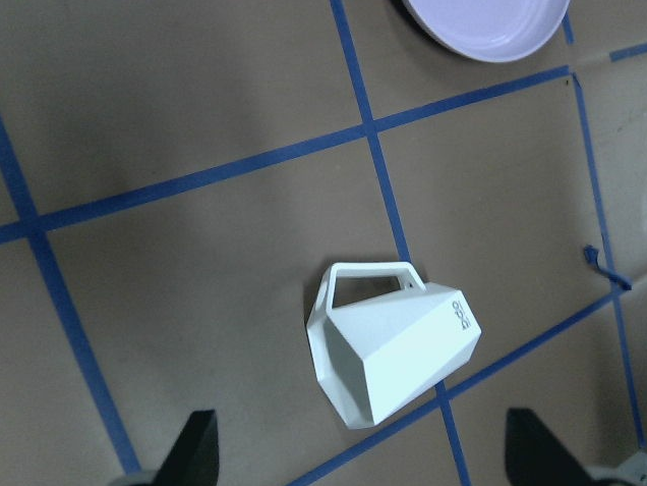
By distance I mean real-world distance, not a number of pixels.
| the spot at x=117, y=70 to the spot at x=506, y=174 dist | 32.5 centimeters |
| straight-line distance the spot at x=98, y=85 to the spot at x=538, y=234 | 38.8 centimeters |
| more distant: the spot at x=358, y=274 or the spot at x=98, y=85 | the spot at x=358, y=274 |
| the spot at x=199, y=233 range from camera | 31.7 centimeters |
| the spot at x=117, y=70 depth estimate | 29.0 centimeters |
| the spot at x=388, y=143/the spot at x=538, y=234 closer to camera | the spot at x=388, y=143 |
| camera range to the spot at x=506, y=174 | 42.5 centimeters |
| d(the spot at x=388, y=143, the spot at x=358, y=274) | 10.7 centimeters |
